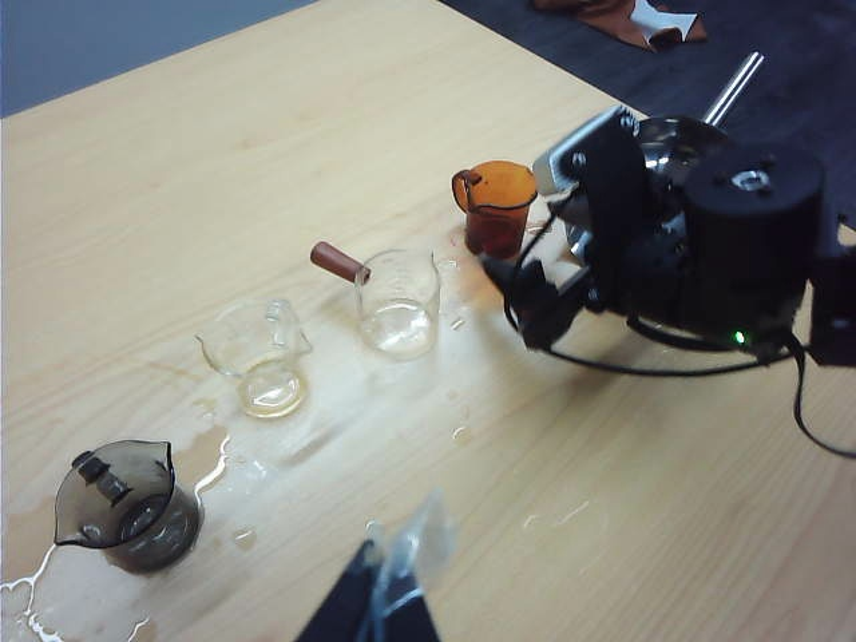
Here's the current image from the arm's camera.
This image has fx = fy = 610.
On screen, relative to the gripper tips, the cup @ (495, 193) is higher.
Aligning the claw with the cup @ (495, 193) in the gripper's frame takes 2.0 inches to the right and 2.5 inches down.
